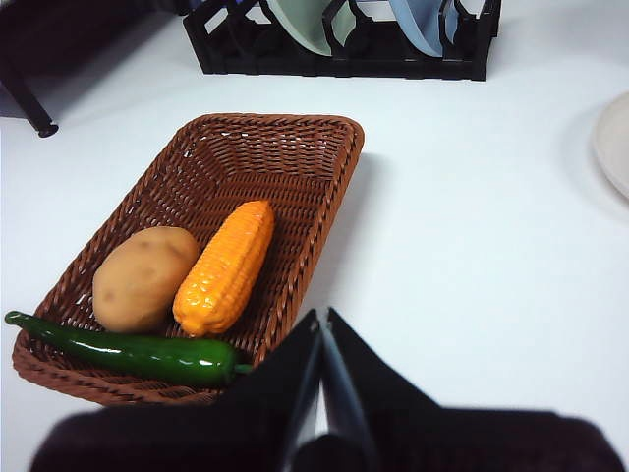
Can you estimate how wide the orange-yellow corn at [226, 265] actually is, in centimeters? 5 centimeters
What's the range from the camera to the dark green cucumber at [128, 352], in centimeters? 31 centimeters
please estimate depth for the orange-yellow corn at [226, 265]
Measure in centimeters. 32 centimeters
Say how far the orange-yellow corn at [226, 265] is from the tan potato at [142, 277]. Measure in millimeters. 61 millimeters
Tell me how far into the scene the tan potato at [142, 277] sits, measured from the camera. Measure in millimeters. 325 millimeters
